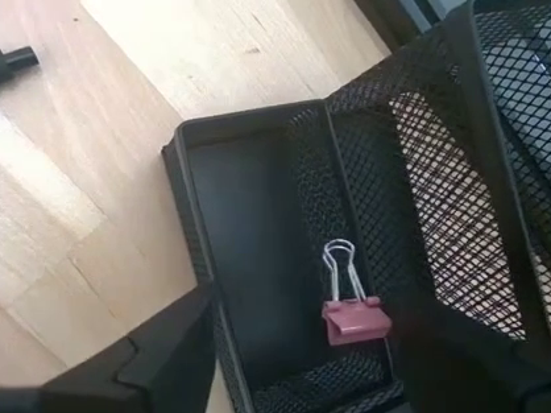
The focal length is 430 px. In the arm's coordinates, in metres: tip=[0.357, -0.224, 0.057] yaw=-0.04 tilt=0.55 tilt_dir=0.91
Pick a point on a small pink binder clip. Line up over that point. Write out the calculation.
Small pink binder clip: at (356, 318)
Spot straight below the gripper: (227, 294)
Gap right in the picture ≈ 0.010 m
Gap up in the picture ≈ -0.002 m
Picture right, in the arm's axes = (cos(yaw), sin(yaw)) = (cos(-0.04), sin(-0.04)) = (0.999, -0.040)
Picture up, in the arm's axes = (-sin(yaw), cos(yaw)) = (0.040, 0.999)
Move = gap right × picture right + gap up × picture up = 0.010 × (0.999, -0.040) + (-0.002) × (0.040, 0.999) = (0.010, -0.002) m
New position = tip + move = (0.357, -0.224) + (0.010, -0.002) = (0.367, -0.226) m
Distance to move = √(0.010² + (-0.002)²) = 0.010 m
Lined up to begin with (within 0.02 m)? 0.010 < 0.02, so yes
